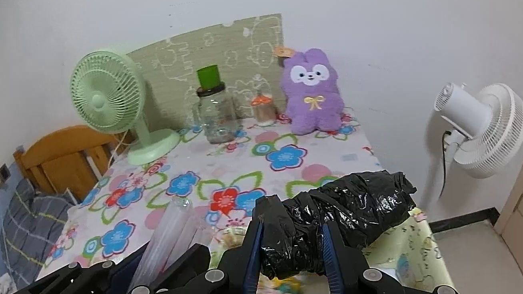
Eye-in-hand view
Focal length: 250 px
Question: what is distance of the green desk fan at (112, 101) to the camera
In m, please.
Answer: Depth: 0.425 m.

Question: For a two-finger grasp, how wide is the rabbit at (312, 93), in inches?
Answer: About 5.1 in across.

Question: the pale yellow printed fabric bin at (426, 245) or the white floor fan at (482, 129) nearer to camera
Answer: That's the pale yellow printed fabric bin.

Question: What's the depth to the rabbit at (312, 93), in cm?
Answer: It's 54.2 cm away.

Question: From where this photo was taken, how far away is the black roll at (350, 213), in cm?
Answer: It's 12.7 cm away.

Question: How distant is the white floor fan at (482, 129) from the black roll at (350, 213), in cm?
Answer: I'd say 62.0 cm.

